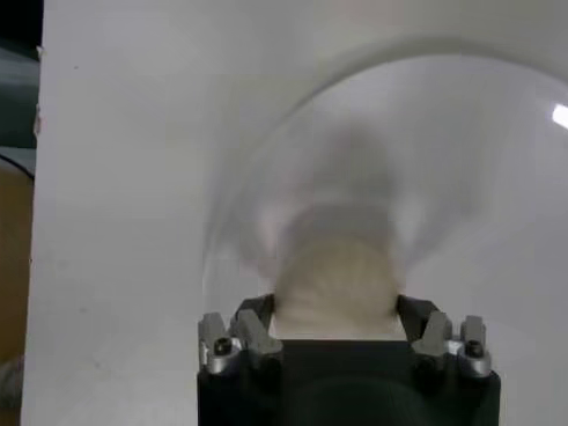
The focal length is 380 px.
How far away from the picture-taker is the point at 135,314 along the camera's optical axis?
10.27 inches

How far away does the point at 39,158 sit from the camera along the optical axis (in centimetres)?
26.2

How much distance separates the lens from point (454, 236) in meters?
0.246

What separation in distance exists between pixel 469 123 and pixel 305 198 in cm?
11.5

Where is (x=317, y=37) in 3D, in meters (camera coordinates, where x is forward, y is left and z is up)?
(0.253, -0.023, 0.118)

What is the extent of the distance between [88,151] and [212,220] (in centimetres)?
9.3

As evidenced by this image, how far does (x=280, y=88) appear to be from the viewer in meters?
0.255

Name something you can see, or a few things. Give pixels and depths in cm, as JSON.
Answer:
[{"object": "plate", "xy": [499, 207], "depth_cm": 24.2}]

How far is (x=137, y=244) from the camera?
26.0 centimetres

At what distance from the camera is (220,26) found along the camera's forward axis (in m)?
0.256

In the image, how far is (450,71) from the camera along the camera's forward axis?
222 millimetres

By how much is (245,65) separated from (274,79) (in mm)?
21

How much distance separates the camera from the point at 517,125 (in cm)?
22.9

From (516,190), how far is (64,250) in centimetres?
30.4

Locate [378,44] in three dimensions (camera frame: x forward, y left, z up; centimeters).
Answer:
(25.1, -6.4, 11.4)
